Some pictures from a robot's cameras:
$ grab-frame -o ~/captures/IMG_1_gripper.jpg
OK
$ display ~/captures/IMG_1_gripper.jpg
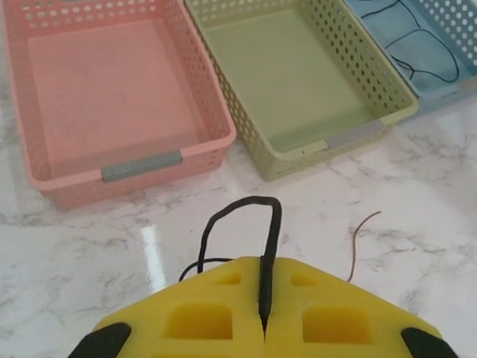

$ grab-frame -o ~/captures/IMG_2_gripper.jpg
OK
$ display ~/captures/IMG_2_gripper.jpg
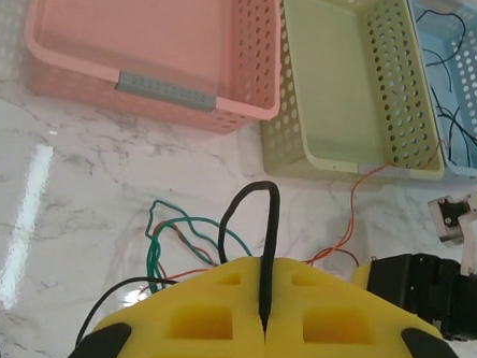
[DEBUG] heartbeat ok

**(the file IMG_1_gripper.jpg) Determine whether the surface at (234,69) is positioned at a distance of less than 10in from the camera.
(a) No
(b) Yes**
a

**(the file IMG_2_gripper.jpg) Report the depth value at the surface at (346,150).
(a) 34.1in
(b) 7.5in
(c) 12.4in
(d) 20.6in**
d

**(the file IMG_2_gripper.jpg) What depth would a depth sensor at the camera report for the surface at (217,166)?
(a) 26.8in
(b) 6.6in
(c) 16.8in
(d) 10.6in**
c

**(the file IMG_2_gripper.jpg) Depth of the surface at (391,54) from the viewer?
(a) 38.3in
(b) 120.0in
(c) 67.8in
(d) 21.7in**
d

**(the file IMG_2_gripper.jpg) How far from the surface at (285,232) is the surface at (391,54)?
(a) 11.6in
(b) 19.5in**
a

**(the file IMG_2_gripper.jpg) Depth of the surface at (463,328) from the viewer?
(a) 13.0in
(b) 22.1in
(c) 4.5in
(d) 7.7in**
a

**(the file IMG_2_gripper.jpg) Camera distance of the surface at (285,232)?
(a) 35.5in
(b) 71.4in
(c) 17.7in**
c

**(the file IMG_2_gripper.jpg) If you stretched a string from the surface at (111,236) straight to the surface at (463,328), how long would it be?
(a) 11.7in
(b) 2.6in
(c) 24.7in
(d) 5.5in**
a

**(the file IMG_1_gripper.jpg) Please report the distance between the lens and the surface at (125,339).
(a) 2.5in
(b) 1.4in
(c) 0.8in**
a

